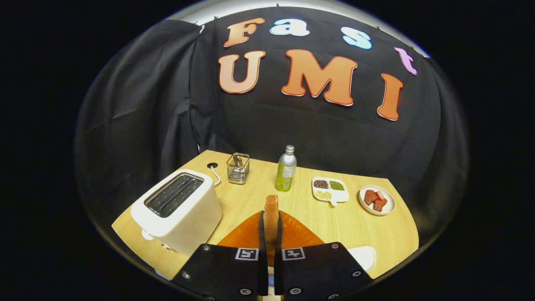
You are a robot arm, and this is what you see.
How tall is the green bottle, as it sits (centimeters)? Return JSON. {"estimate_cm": 18.3}
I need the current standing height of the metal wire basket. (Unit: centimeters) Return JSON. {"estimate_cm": 14.5}
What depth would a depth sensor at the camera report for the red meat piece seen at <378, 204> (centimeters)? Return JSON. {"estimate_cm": 39.2}
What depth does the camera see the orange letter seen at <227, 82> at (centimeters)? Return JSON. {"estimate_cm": 68.2}
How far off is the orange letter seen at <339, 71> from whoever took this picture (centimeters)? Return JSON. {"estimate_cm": 47.1}
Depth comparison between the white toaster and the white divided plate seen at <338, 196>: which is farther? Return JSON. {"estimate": "white divided plate"}
